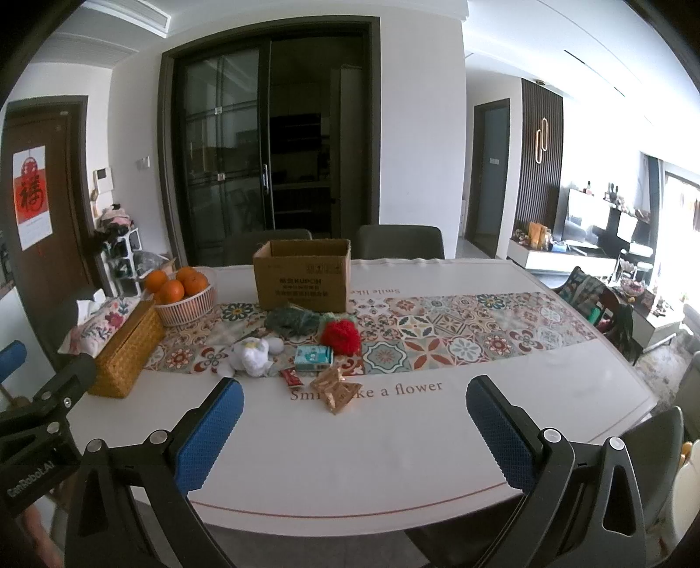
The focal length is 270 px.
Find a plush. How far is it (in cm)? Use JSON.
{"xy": [253, 356], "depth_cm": 46.1}
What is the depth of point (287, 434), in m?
0.38
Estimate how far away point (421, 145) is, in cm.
153.1
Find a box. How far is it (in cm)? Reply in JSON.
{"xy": [302, 275], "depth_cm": 64.2}
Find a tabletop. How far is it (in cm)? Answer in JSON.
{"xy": [393, 445], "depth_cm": 36.6}
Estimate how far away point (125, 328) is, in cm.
44.6
